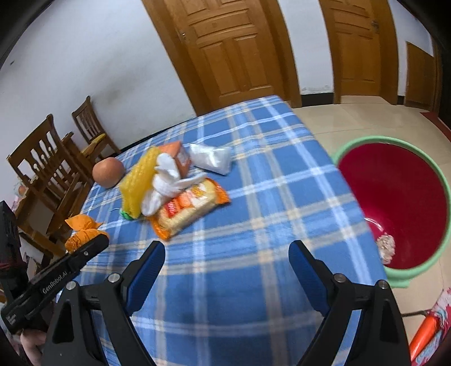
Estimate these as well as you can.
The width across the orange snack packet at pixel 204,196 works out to 0.037 metres.
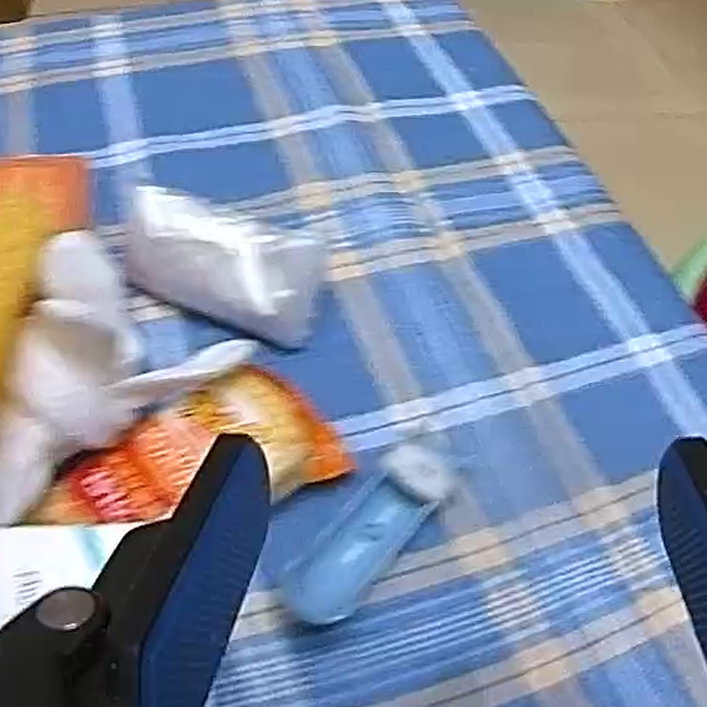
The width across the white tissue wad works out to 0.034 metres.
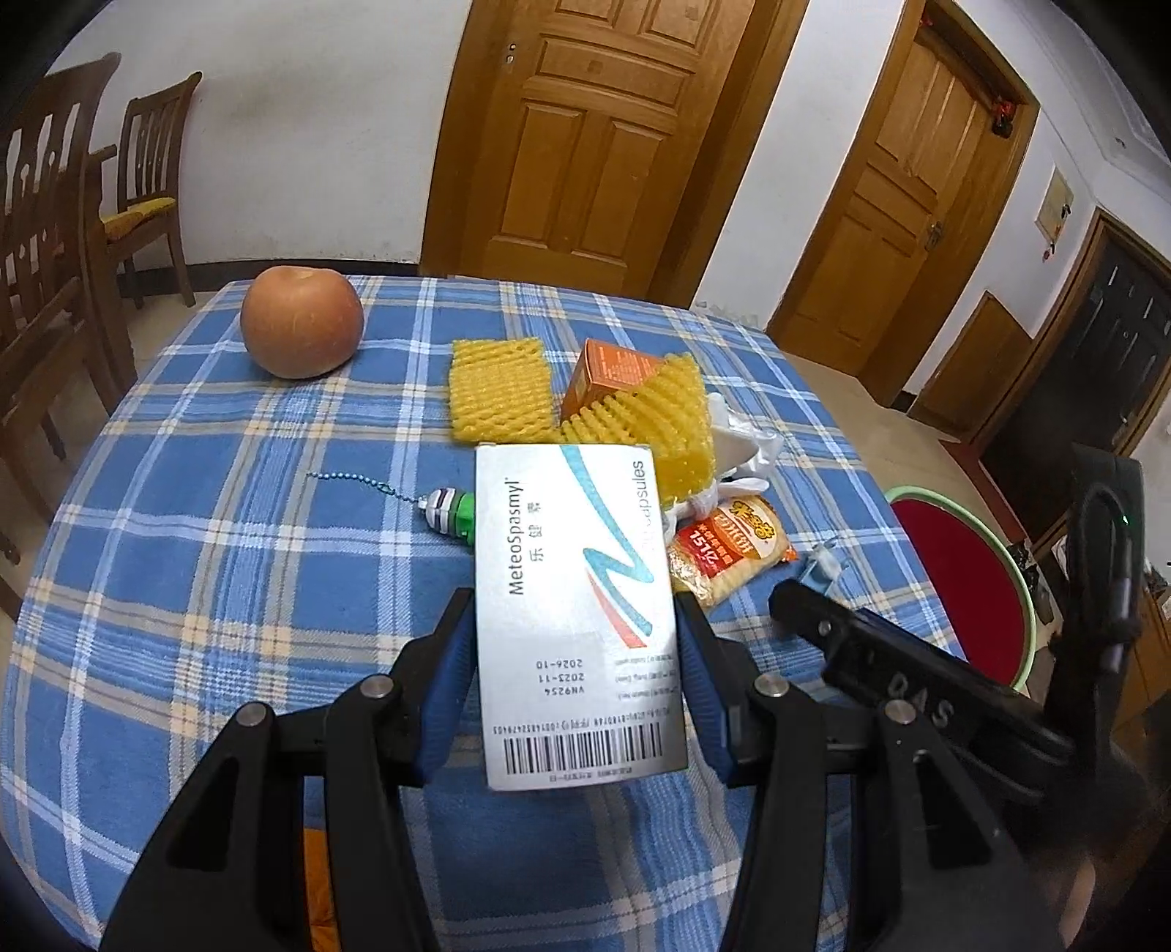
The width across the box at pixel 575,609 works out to 0.048 metres.
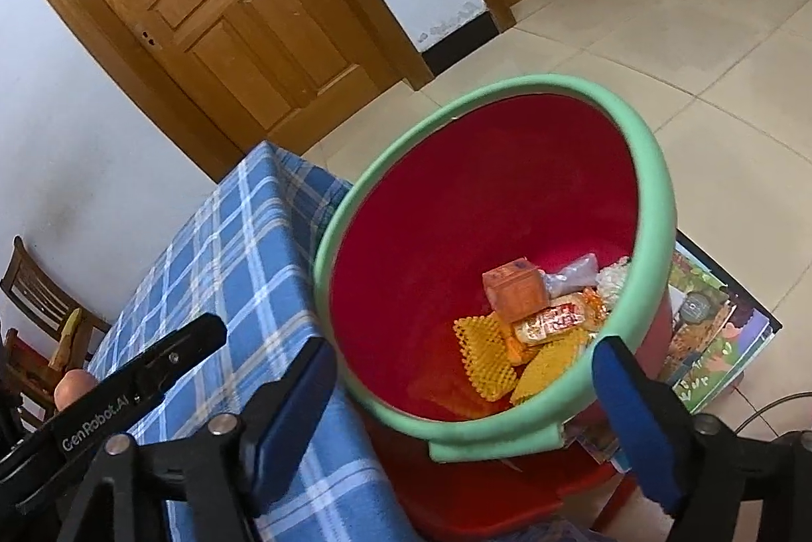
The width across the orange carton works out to 0.056 metres.
